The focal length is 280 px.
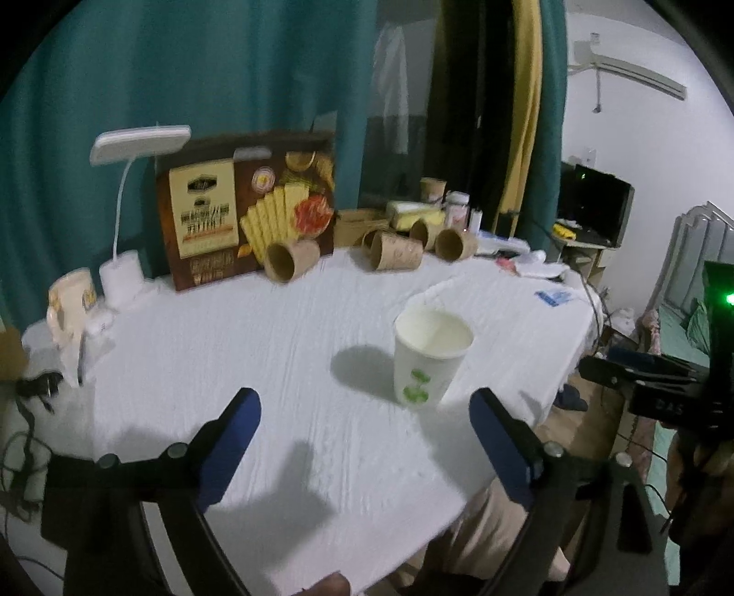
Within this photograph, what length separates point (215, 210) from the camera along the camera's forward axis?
1.327ft

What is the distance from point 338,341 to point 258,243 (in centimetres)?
26.1

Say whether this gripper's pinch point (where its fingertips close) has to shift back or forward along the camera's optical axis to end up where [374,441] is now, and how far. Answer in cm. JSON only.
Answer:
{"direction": "forward", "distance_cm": 10.5}

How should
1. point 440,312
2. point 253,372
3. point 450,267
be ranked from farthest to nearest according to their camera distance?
point 450,267, point 253,372, point 440,312

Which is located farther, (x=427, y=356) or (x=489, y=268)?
(x=489, y=268)

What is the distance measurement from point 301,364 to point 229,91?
0.536 metres

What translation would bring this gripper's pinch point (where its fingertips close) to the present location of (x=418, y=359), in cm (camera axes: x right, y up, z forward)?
(4.4, -0.3, 9.2)

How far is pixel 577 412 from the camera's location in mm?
1066

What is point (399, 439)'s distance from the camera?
238 mm

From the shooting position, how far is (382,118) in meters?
1.277

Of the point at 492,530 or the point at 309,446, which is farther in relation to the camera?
the point at 492,530

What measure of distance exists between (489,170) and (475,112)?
28.8cm

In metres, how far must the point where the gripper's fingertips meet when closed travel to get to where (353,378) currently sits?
0.176

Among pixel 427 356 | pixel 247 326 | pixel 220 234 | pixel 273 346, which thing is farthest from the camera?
pixel 220 234

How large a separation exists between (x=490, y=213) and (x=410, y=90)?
31.91 inches

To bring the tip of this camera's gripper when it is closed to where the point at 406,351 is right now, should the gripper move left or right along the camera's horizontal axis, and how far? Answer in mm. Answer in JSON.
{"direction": "right", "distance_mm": 35}

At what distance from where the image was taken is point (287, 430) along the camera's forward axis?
9.37 inches

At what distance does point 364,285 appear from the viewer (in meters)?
0.481

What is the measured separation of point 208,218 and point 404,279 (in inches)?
14.25

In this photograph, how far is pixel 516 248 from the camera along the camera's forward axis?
656 millimetres

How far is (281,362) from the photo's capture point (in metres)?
0.313

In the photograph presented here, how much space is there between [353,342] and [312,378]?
0.078 meters

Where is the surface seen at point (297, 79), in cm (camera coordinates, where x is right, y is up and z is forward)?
(-14.3, 50.2, 44.1)

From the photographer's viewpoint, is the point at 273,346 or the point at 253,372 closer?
the point at 253,372

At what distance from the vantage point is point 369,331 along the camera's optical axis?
1.230ft

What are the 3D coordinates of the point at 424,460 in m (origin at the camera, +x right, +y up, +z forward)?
(0.053, -0.130, 0.220)

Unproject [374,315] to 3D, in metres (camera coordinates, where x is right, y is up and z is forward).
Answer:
(0.015, -0.004, 0.406)
